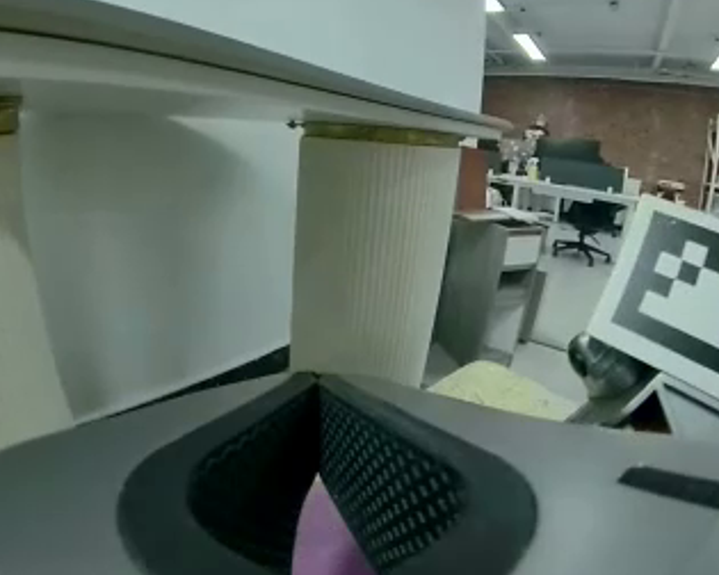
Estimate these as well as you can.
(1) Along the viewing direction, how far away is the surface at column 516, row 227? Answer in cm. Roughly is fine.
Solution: 138
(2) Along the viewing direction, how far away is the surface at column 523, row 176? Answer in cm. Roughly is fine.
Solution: 339
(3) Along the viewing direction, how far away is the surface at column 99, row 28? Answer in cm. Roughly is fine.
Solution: 8
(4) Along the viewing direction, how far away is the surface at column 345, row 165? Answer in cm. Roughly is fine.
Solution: 47
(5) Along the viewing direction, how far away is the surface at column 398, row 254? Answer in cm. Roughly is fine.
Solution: 52
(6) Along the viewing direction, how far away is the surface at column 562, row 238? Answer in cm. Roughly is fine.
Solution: 389
